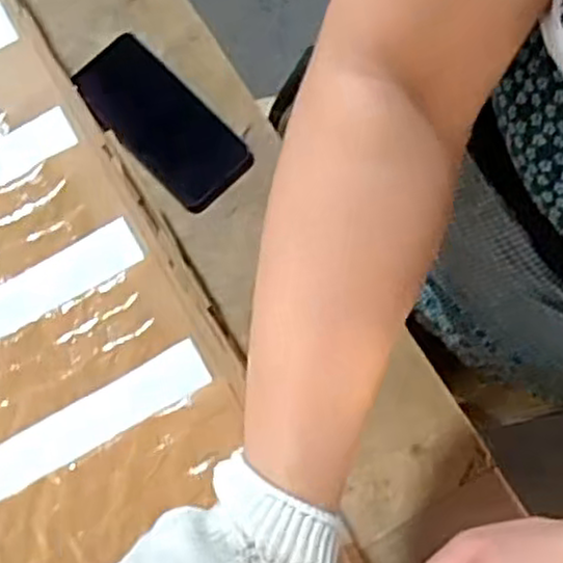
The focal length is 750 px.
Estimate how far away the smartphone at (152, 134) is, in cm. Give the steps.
Edge pixels: (93, 58), (229, 188)
Real size across the view ≈ 16.8 cm
Size in pixels = √((229 - 93)² + (188 - 58)²) = 188 px
Depth = focal length × real size / size in pixels = 750 × 16.8 / 188 = 67.0 cm
